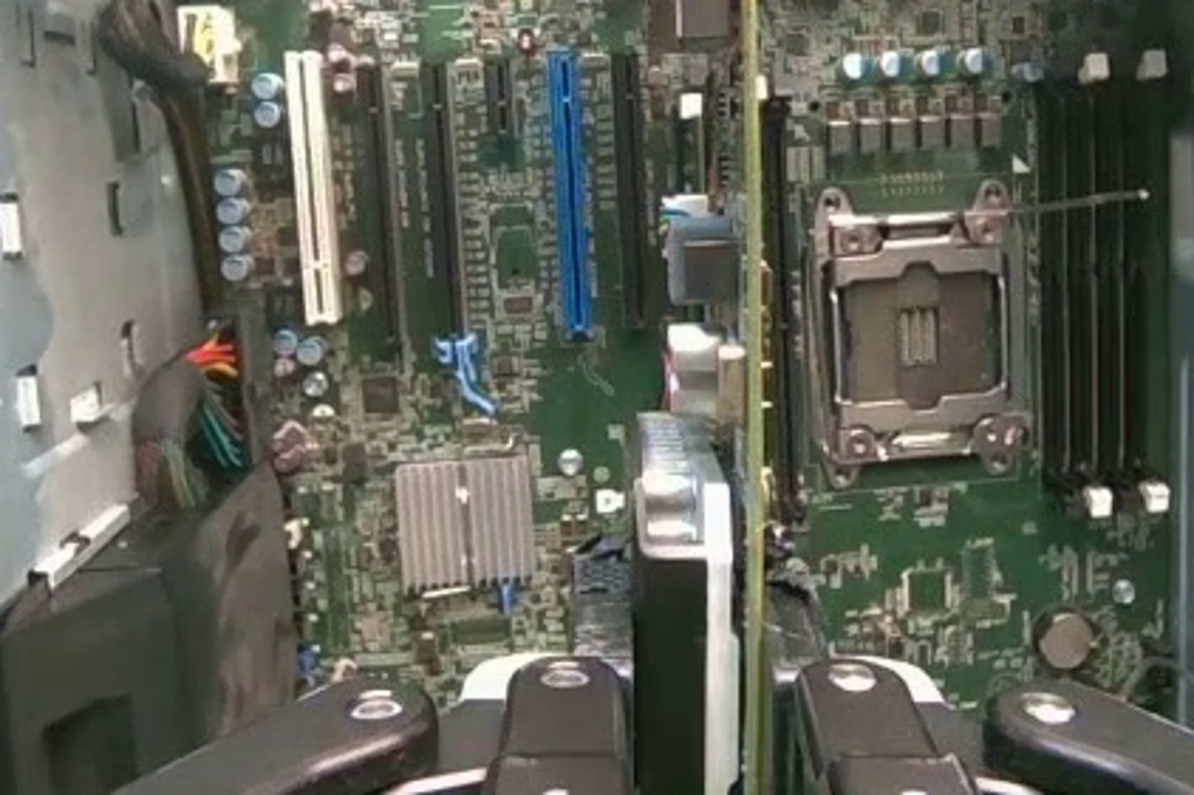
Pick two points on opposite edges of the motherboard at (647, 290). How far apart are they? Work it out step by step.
Actual size ≈ 31.2 cm
Endpoints: (229, 322), (1160, 253)
Size in pixels = √((1160 - 229)² + (322 - 253)²) = 934 px
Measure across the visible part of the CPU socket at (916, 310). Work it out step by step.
Actual size ≈ 8.4 cm
Endpoints: (911, 214), (924, 457)
Size in pixels = √((924 - 911)² + (457 - 214)²) = 243 px
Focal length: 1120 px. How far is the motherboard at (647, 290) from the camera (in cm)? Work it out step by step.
Distance from the camera = focal length × actual size / size in pixels = 1120 × 31.2 / 934 = 37.4 cm
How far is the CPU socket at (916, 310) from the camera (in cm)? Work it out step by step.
Distance from the camera = focal length × actual size / size in pixels = 1120 × 8.4 / 243 = 38.7 cm
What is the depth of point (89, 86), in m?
0.29
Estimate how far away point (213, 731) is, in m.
0.28
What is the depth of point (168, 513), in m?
0.29
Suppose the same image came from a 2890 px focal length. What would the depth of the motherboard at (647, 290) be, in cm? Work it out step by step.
Distance from the camera = focal length × actual size / size in pixels = 2890 × 31.2 / 934 = 96.5 cm
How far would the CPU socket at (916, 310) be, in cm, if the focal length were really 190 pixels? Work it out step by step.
Distance from the camera = focal length × actual size / size in pixels = 190 × 8.4 / 243 = 6.6 cm
